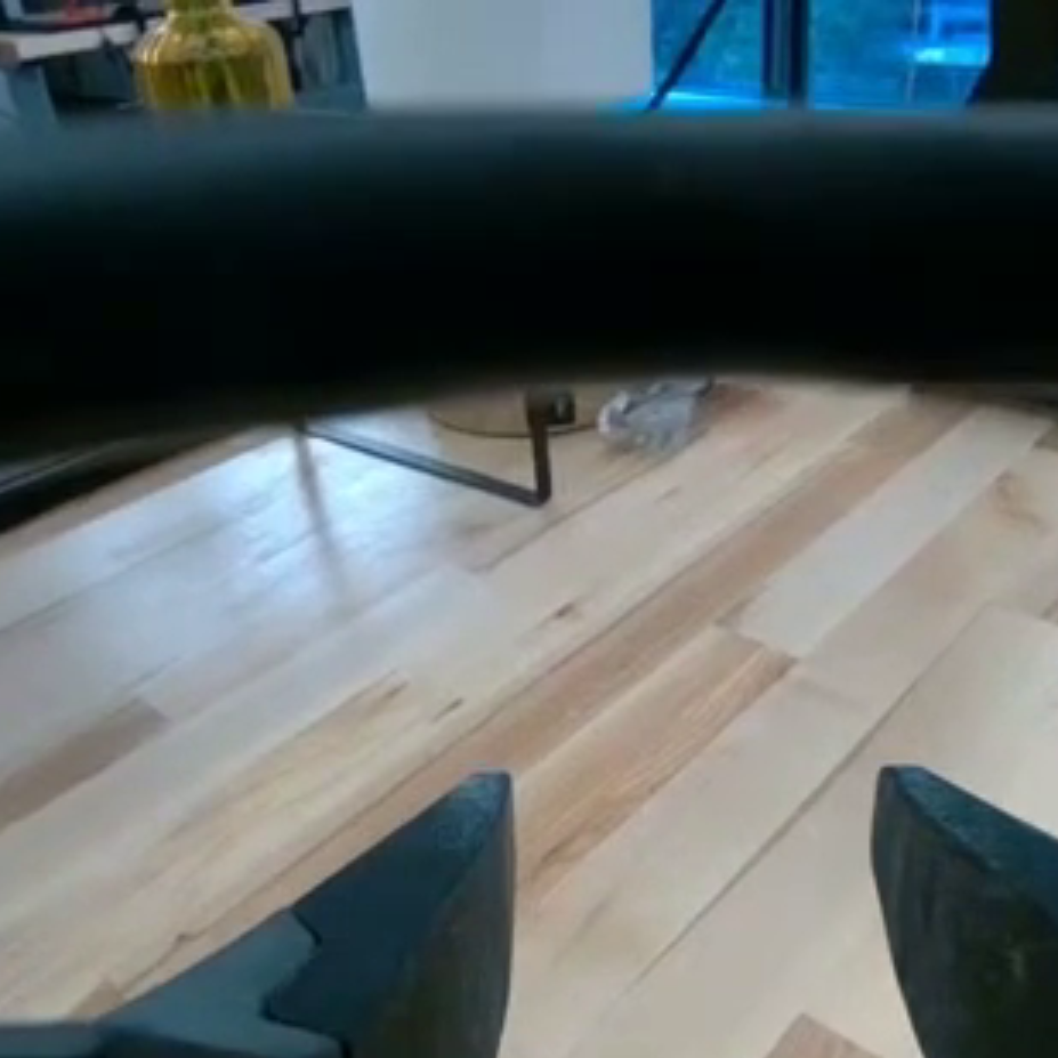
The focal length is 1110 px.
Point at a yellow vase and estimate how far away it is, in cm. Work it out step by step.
Pixel: (210, 63)
Opposite edges: (135, 56), (285, 56)
Apparent size = 285 - 135 = 150 px
True size ~ 5.9 cm
Distance from the camera = focal length * true size / apparent size = 1110 * 5.9 / 150 = 43.7 cm
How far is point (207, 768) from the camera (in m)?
0.413
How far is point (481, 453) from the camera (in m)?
0.626
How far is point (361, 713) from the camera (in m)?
0.435
